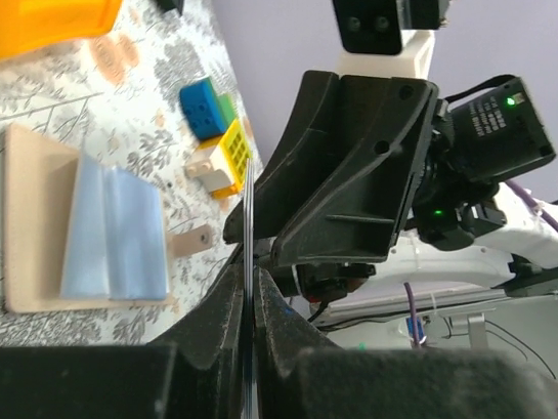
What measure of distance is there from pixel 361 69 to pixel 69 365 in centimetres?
24.6

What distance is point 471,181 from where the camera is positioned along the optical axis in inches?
11.72

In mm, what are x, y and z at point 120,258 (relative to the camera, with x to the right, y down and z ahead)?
(-110, 34, 271)

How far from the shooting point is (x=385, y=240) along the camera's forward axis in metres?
0.23

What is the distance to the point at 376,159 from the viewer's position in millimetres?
203

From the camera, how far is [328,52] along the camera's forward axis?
2.255 feet

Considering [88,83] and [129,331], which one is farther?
[88,83]

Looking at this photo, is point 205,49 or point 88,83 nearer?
point 88,83

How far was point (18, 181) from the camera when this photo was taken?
0.21m

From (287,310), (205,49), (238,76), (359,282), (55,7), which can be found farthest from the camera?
(238,76)

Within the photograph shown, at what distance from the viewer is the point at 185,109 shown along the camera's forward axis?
1.475 feet

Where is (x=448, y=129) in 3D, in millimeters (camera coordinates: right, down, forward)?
(113, -53, 275)

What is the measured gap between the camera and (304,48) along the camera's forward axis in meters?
0.69

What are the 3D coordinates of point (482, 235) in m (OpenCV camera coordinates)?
(0.181, 0.023, 0.366)

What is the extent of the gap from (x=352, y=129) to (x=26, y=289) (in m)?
0.20

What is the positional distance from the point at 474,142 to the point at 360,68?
0.308 ft

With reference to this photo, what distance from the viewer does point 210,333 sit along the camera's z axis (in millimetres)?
82

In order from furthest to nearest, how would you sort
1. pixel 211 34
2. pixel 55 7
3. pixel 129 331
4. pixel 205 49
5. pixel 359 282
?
pixel 211 34 → pixel 205 49 → pixel 359 282 → pixel 129 331 → pixel 55 7

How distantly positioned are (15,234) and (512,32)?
706 millimetres

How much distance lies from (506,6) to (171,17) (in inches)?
19.16

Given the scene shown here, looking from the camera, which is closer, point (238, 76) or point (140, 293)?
point (140, 293)

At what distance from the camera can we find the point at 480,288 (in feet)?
2.61

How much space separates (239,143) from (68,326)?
1.101ft
